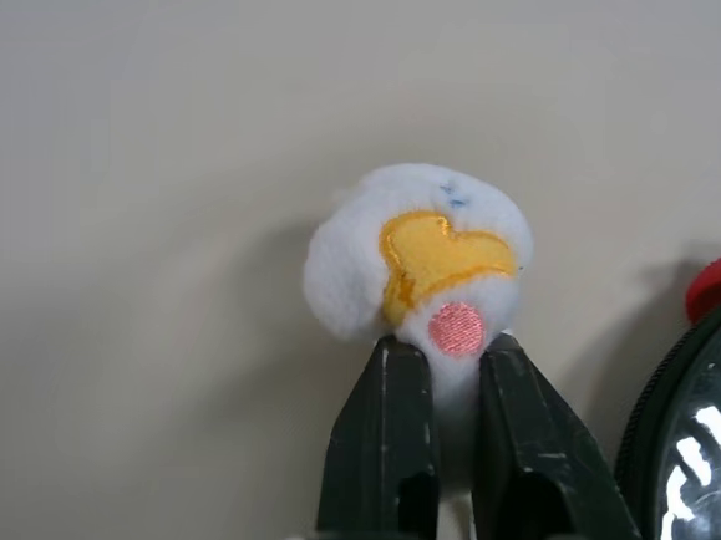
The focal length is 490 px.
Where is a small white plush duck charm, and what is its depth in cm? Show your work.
Location: (419, 260)
Edges: (304, 289), (491, 341)
Apparent size = √((491 − 304)² + (341 − 289)²) = 194 px
Real size ≈ 3.5 cm
Depth = focal length × real size ÷ apparent size = 490 × 3.5 ÷ 194 = 8.8 cm
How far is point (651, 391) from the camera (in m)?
0.115
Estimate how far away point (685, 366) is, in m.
0.112
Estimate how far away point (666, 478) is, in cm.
10.3
